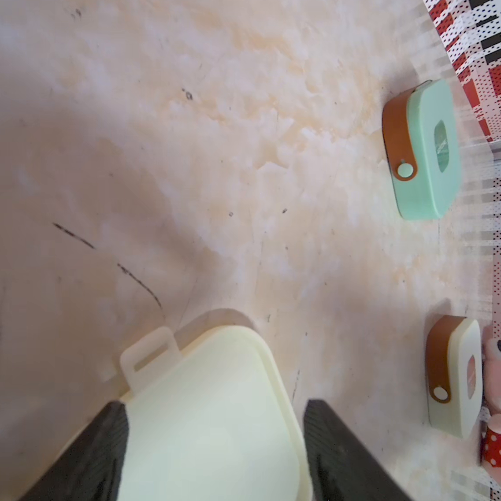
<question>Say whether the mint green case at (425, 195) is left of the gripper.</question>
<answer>No</answer>
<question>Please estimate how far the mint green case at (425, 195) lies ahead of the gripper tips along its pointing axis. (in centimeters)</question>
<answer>Approx. 17.9 cm</answer>
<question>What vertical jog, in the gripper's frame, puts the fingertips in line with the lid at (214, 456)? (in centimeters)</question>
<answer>4.5 cm down</answer>
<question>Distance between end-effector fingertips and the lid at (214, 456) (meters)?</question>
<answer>Approx. 0.047 m</answer>
